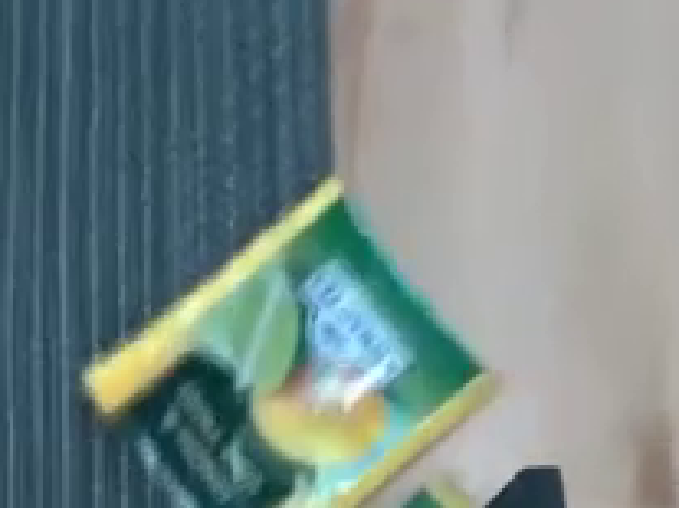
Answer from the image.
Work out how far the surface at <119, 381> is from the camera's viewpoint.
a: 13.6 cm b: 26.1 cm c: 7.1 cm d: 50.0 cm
b: 26.1 cm
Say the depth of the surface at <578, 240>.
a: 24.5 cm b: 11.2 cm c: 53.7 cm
a: 24.5 cm
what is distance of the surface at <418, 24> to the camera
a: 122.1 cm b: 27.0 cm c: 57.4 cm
b: 27.0 cm
